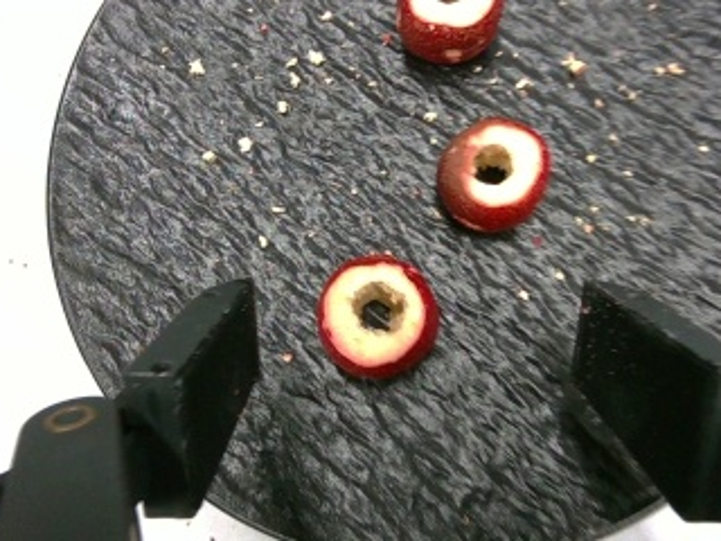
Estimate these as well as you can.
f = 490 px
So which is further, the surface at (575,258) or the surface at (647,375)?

the surface at (575,258)

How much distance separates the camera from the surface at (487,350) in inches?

~5.1 in

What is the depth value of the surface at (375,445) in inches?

~5.0 in

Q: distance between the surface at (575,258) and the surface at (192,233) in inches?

~4.3 in

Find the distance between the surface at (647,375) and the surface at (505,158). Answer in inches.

~2.7 in

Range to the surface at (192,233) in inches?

~5.7 in

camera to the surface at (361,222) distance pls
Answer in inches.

~5.6 in

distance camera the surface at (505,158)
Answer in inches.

~5.0 in

